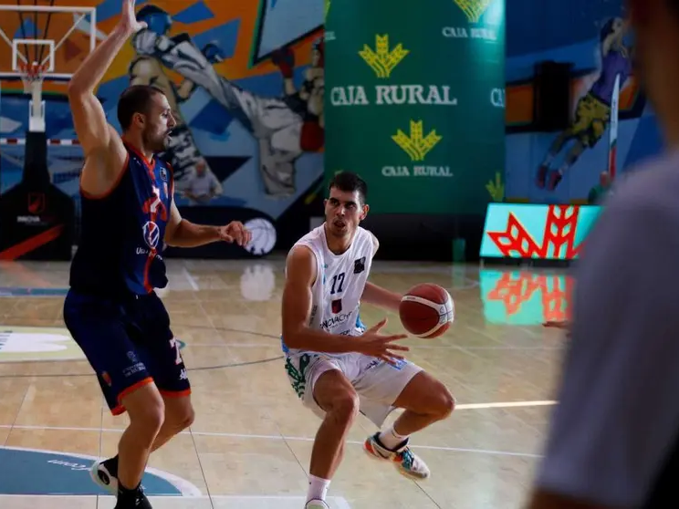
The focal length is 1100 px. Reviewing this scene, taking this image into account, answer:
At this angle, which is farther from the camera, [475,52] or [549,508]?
[475,52]

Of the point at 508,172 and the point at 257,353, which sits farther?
the point at 508,172

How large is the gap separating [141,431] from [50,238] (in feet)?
46.5

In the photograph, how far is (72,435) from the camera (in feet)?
21.4

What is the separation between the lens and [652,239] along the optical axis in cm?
93

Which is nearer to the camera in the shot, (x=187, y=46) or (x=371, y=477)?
(x=371, y=477)

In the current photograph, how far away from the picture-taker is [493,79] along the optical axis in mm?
19036

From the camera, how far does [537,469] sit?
3.44 ft

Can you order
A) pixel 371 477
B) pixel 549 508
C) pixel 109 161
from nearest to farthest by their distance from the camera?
pixel 549 508, pixel 109 161, pixel 371 477

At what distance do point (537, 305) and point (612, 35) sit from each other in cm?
757

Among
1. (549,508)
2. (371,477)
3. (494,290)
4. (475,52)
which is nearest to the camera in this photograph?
(549,508)

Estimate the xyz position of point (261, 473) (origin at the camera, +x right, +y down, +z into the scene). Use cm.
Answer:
(-41, 115, 577)

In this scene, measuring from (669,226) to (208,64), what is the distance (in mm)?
20736

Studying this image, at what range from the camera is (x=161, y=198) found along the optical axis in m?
4.95

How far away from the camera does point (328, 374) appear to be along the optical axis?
16.4 ft

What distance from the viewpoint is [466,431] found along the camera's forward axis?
6816 millimetres

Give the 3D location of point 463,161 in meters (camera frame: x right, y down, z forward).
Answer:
(2.11, -1.58, 18.81)

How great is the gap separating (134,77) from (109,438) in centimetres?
1522

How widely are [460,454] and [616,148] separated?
13715mm

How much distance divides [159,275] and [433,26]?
14257mm

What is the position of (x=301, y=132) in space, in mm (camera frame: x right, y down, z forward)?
(-734, -2362, 21399)

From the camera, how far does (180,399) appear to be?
491 centimetres

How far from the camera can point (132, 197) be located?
15.7 ft
